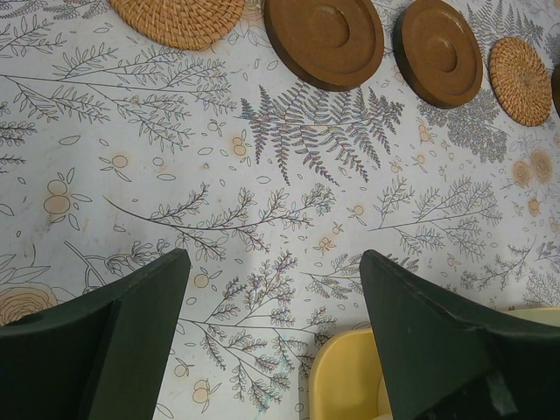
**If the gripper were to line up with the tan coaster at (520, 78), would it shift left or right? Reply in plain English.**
Relative to the gripper, the tan coaster at (520, 78) is on the right.

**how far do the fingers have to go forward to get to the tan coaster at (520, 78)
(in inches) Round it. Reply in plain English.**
The tan coaster at (520, 78) lies ahead of the gripper tips, along the gripper axis, by 11 inches.

